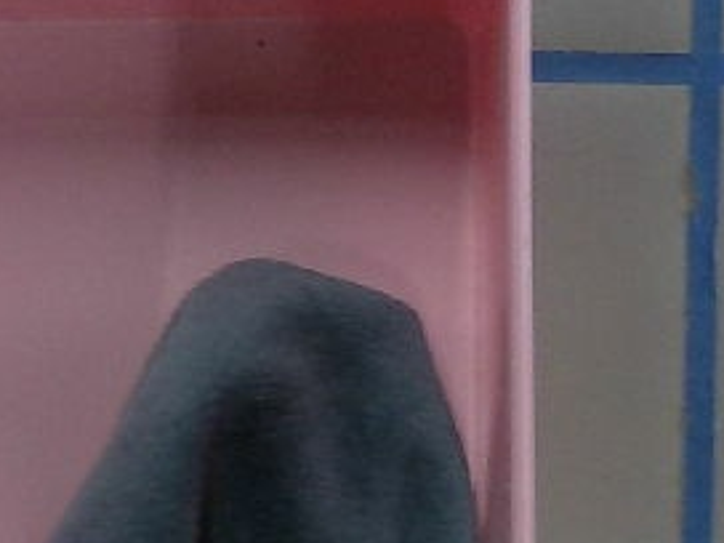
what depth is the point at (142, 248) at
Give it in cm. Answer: ~38.5 cm
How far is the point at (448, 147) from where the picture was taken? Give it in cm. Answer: ~37.2 cm
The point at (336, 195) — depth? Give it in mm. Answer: ~376 mm
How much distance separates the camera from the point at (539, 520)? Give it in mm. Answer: ~382 mm
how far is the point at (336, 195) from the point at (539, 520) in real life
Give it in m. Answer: ~0.119 m
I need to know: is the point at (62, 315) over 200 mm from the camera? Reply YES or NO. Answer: YES
